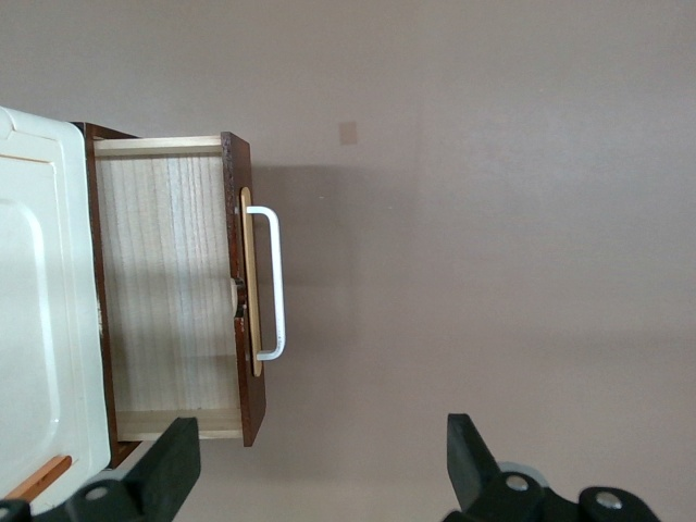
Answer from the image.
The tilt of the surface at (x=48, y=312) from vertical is 2 deg.
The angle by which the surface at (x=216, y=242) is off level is 5 deg.
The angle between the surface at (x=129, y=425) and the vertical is 18 deg.
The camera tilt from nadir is 10 deg.
